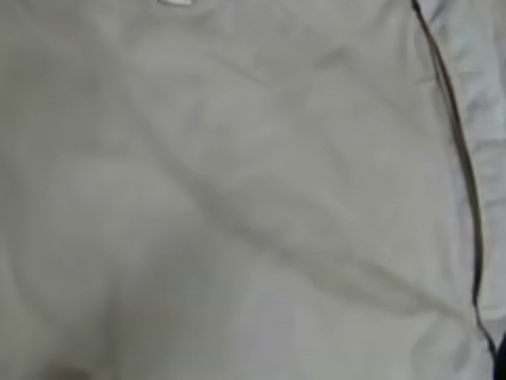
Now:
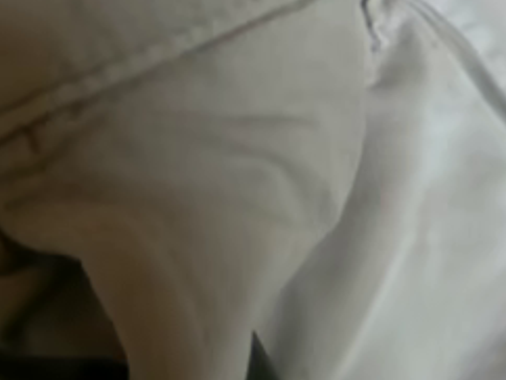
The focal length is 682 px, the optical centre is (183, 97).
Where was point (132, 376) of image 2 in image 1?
on the gripper
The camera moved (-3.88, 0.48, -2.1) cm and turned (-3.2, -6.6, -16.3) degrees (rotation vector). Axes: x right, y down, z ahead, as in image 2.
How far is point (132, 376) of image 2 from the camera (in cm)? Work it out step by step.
In image 1: it moves with the camera, so can't triangulate
Depth ~ 7.1 cm
